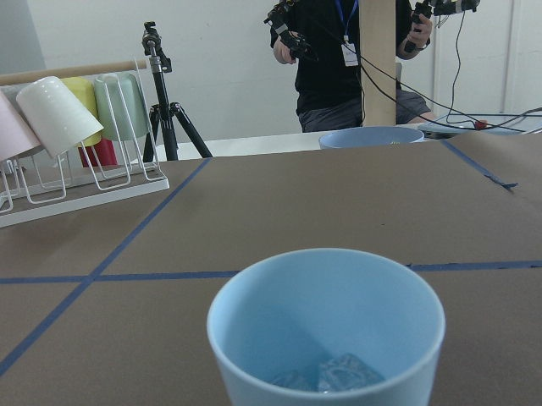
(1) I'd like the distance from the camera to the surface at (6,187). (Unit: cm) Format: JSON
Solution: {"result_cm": 49.4}
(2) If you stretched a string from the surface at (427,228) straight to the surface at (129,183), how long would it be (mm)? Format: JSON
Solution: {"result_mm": 420}
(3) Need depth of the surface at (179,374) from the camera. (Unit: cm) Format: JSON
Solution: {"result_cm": 22.7}
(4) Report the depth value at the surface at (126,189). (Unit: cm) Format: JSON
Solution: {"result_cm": 53.6}
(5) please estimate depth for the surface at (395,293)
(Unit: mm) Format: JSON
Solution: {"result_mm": 156}
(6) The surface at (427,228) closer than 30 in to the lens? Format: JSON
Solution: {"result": true}
